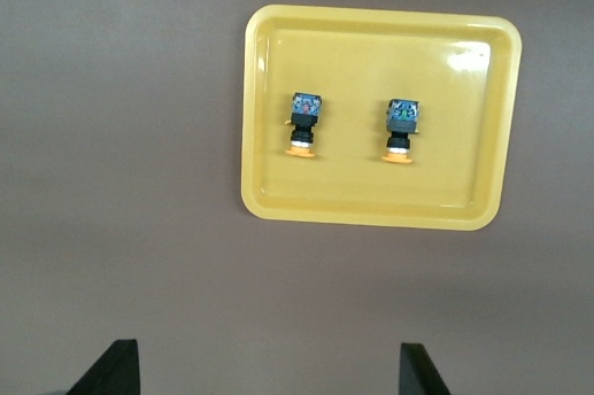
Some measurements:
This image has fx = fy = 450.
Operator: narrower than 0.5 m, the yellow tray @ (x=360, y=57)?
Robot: Yes.
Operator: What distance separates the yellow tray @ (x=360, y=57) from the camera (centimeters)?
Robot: 56.3
